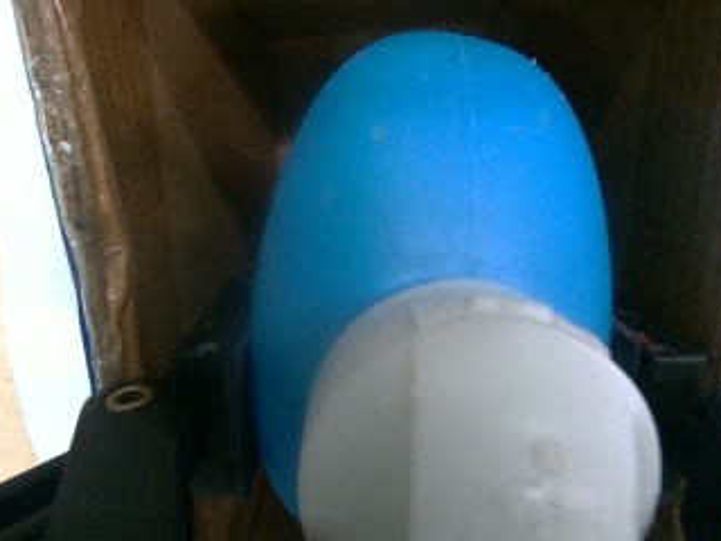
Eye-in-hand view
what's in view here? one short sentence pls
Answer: A blue bottle with a white cap, black gripper parts on either side, and brown wood-look surfaces around it.
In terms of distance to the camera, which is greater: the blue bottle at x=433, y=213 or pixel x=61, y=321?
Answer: Pixel x=61, y=321
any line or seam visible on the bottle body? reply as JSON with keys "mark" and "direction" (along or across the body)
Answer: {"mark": "thin seam line", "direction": "along"}
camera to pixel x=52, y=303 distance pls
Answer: About 24.0 cm
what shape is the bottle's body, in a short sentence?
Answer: It's a rounded oval with a domed end.
